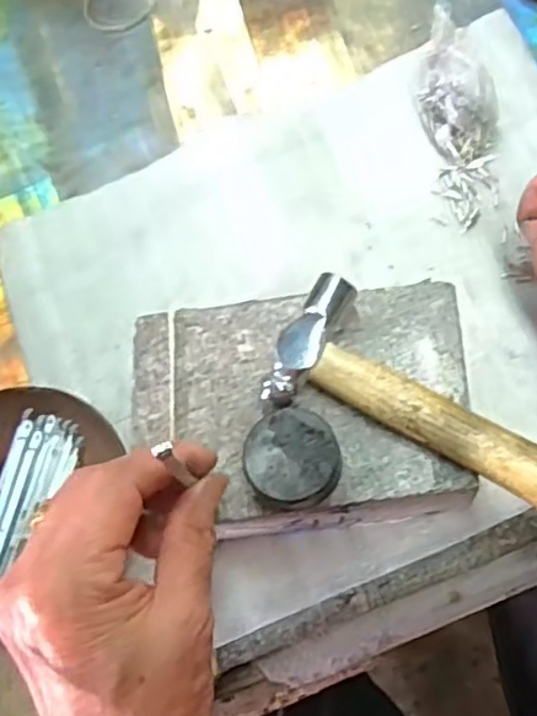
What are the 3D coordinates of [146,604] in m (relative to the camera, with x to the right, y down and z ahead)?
(-0.039, 0.082, 0.241)

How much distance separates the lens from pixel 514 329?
1.224 feet

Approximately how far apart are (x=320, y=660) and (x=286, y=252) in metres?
0.215

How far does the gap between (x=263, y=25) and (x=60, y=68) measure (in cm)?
12.8

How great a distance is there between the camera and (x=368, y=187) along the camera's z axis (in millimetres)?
414

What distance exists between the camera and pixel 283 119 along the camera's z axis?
433 mm

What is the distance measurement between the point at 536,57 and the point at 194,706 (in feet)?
1.291

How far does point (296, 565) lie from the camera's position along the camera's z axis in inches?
13.69

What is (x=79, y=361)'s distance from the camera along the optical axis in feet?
1.326

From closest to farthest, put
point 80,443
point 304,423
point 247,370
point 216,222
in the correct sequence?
point 304,423 → point 247,370 → point 80,443 → point 216,222

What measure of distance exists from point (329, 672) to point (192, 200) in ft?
0.868

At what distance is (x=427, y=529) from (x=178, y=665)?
0.497ft

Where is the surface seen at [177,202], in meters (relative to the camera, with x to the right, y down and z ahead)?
(-0.050, -0.088, 0.426)

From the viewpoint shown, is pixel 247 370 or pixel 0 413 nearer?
pixel 247 370

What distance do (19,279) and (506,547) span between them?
299 millimetres

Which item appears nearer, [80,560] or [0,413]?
[80,560]

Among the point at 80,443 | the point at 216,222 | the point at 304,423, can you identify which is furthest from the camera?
the point at 216,222

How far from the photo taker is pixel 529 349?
36.7 cm

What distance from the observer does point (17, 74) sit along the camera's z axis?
18.86 inches

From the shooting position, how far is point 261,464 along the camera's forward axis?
288 mm

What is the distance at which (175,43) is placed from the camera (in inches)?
18.52

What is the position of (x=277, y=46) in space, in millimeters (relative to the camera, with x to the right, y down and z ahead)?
(7, -191, 459)
